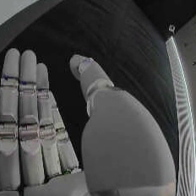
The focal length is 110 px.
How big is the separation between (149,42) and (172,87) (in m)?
0.688

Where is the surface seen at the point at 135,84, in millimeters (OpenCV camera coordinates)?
(363, -102, 1068)

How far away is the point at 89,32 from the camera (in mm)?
981

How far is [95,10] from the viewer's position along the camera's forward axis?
3.904 ft

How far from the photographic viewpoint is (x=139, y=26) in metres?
1.712

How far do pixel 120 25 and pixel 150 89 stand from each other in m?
0.731

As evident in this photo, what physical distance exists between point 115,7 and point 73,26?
3.143 ft

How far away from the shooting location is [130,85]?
1.019 m

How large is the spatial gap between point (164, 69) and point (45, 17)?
1.794 metres

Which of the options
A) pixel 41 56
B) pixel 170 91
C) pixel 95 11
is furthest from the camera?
pixel 170 91

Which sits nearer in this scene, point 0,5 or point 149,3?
point 0,5

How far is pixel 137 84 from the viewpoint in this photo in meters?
1.082

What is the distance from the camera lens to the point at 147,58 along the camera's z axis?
1424 mm

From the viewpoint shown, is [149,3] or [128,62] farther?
[149,3]

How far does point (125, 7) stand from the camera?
173.3 centimetres

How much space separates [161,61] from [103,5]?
1.163m

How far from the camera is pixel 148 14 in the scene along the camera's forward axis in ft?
7.642

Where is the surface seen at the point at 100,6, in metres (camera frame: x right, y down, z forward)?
(0.055, -0.938, 1.284)

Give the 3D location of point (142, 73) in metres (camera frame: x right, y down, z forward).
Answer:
(0.494, -0.215, 1.210)

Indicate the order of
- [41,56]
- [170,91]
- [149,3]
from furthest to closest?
[149,3] > [170,91] > [41,56]

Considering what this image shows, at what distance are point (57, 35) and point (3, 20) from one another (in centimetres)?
70.5

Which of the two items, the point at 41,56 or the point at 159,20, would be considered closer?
the point at 41,56

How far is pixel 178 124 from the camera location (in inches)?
51.80
